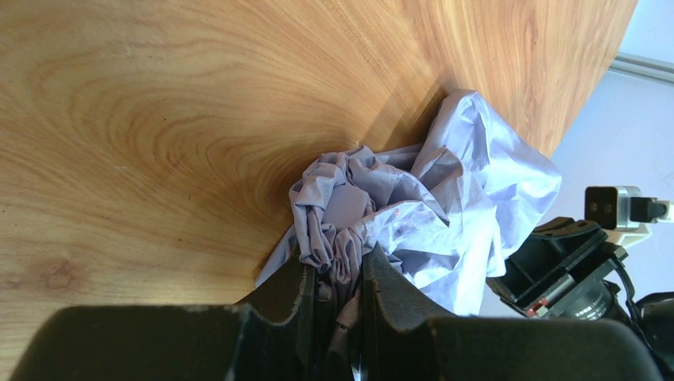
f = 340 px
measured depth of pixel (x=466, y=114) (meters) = 0.205
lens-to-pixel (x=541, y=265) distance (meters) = 0.299
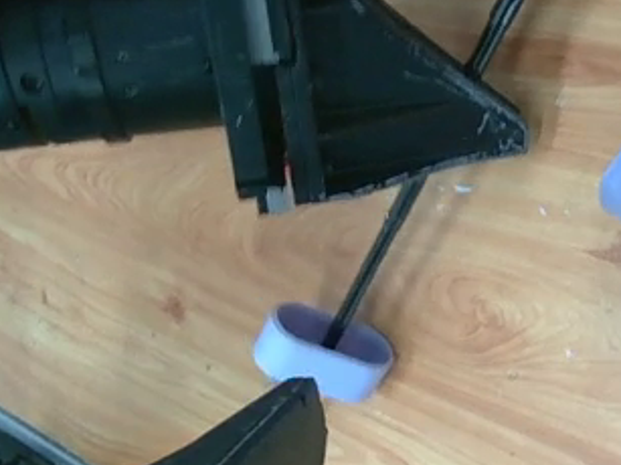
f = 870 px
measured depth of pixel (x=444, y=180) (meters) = 0.349
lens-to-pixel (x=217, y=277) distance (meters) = 0.456
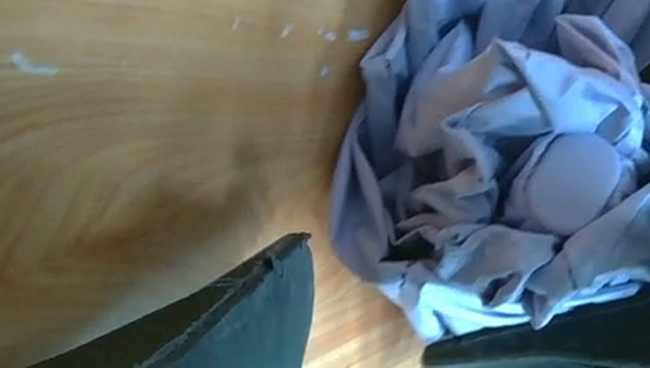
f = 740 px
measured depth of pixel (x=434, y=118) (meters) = 0.154
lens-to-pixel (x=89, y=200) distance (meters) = 0.119
